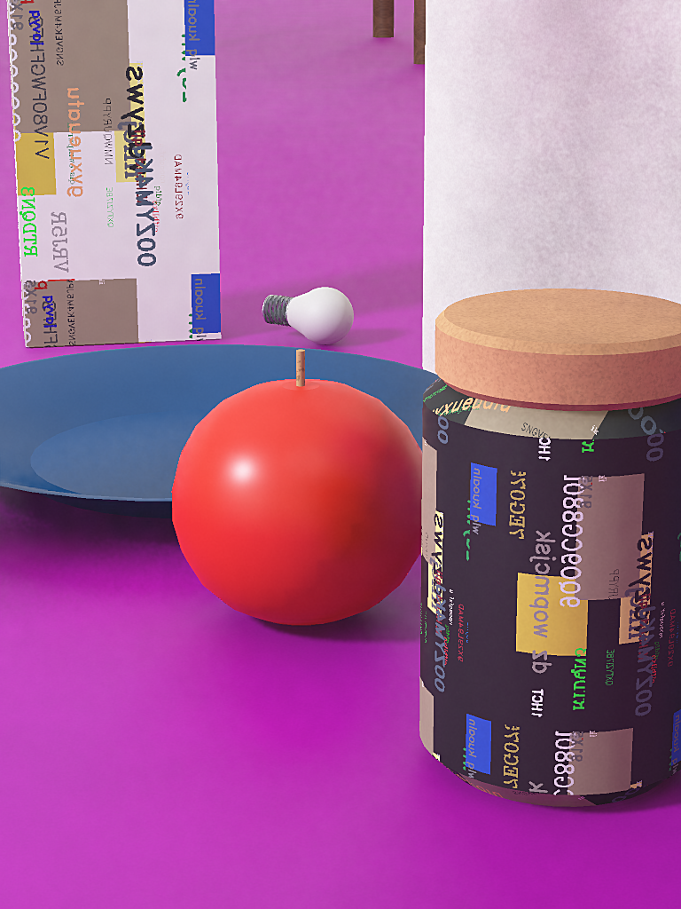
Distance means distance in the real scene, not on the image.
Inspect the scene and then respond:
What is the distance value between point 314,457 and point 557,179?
26.4cm

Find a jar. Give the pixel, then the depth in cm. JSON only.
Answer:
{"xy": [553, 545], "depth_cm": 42.6}

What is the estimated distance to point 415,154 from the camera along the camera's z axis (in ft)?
4.919

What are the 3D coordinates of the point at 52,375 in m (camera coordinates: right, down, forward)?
(-0.115, -0.031, 0.773)

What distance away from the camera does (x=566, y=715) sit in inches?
17.19

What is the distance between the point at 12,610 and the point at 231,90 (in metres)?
1.437

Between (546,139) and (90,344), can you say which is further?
(90,344)

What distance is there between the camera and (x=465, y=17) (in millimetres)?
780

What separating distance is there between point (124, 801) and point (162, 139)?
1.553 ft

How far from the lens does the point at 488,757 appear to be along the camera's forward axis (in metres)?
0.446

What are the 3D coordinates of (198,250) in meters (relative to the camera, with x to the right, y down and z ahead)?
(-0.065, -0.093, 0.887)

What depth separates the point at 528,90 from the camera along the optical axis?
754mm

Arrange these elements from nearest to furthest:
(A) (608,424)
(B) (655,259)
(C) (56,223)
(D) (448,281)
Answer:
1. (A) (608,424)
2. (B) (655,259)
3. (D) (448,281)
4. (C) (56,223)

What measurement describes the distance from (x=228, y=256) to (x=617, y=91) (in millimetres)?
421

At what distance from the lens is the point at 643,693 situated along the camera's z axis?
1.441 feet

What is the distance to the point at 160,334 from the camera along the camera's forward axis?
0.895 metres

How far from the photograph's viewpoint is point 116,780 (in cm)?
46.3

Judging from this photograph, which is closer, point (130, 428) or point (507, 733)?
point (507, 733)
